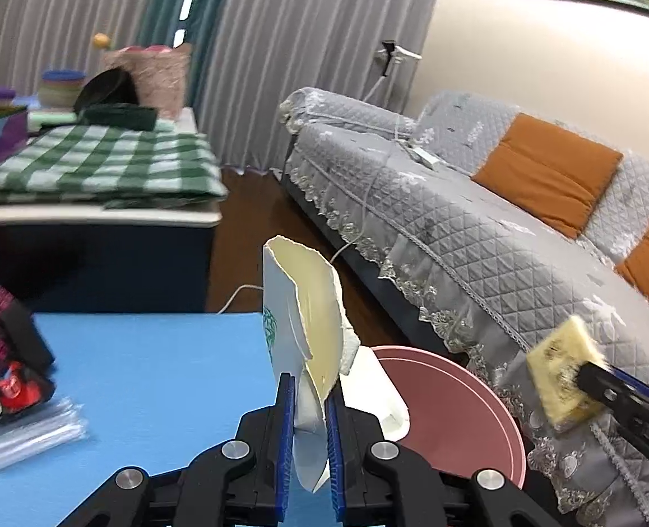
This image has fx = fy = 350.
grey quilted sofa cover visible? (Y/N) Y
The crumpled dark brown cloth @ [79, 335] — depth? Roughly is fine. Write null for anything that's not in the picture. null
Estimate the distance between the camera and the blue-covered table @ [154, 381]. Roughly is fine. Write null for anything that's not in the picture. 24 centimeters
Give me the direct distance from the point at [388, 258] to the point at [423, 322]. Roughly is fine. 19 centimeters
